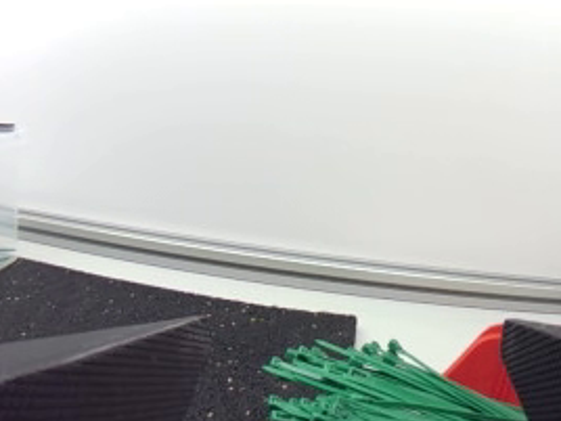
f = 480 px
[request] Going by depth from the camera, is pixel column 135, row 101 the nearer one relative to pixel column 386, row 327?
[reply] no
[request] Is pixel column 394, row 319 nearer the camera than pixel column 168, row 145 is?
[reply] yes
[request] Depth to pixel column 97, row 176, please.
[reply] 69.9 centimetres
